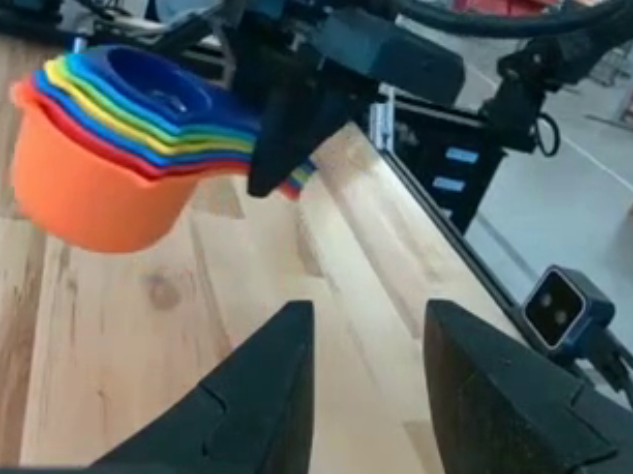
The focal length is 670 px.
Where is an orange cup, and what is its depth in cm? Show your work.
Position in the image: (108, 210)
Edges: (16, 145), (168, 229)
Span in pixels = sqrt((168 - 16)^2 + (229 - 145)^2) = 174 px
Real span: about 7.4 cm
Depth = focal length * real span / span in pixels = 670 * 7.4 / 174 = 28.5 cm
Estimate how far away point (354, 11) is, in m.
0.26
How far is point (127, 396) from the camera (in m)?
0.30
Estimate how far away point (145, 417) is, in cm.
29.6
